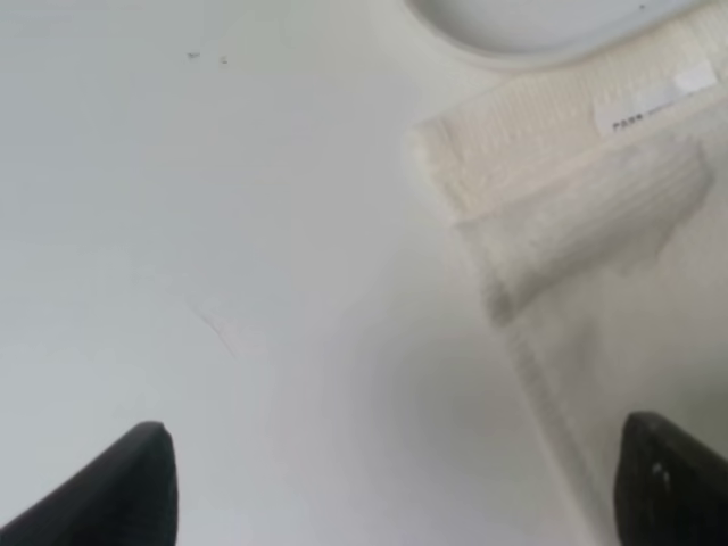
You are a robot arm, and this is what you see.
How far off is the bare white table at (228, 228) from whoever took this picture? Round it.
18 centimeters
Estimate the true distance between the bare white table at (228, 228) and the point at (180, 327). Round it.
3 centimeters
depth of the point at (652, 218)
Round it.
16 centimeters
For this image, determine the depth of the point at (340, 464). Round it.
17 centimeters
Distance of the small white label at (655, 102) from the lens? Round it.
17 centimeters
Estimate depth: the point at (673, 246). Round it.
16 centimeters
